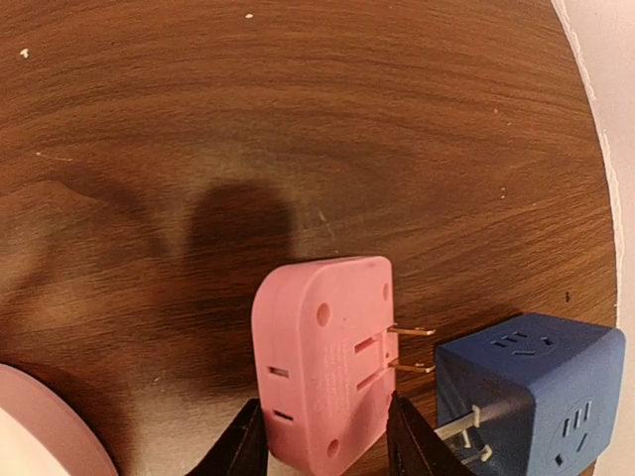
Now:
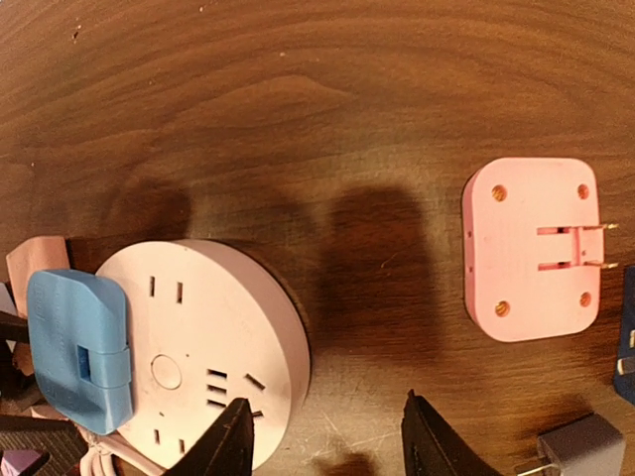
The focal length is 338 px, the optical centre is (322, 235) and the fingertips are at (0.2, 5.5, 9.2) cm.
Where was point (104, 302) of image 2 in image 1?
out of view
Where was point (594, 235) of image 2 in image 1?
[392, 335]
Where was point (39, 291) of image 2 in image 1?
out of view
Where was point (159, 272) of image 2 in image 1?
out of view
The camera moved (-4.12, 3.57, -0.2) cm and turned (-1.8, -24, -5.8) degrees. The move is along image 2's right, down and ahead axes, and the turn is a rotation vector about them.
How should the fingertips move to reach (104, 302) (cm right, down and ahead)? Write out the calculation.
Same point in image 1: out of view, so can't triangulate
Depth ≈ 10.1 cm
Right of the camera ≈ -7.7 cm
Down from the camera ≈ 2.4 cm
Offset = (right, down, depth) - fingertips = (-7.7, 2.4, 10.1) - (0.2, 5.5, 9.2) = (-7.9, -3.1, 0.9) cm
Would closing now pinch that exact spot? no
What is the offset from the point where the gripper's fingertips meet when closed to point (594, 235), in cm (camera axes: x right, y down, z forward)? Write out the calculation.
Same point in image 1: (392, 335)
Lens distortion: significant, but it mostly cancels in the depth
Without the rotation = (392, 335) rotated by (1.8, 24, 5.8) degrees = (550, 358)
Disparity in y = 358 - 235 = 123 px
Pixels from centre = 358 - 235 = 123 px
Depth = (focal length · move down - pixels from centre · move ahead) / disparity = (338 · 3.57 - 123 · (-0.2)) / 123 = (1206.66 - (-24.6)) / 123 = 1231.26 / 123 = 10.0 cm
Right of the camera ≈ 10.5 cm
Down from the camera ≈ 0.0 cm
Offset = (right, down, depth) - fingertips = (10.5, 0.0, 10.0) - (0.2, 5.5, 9.2) = (10.3, -5.5, 0.8) cm
Would closing now pinch that exact spot? no
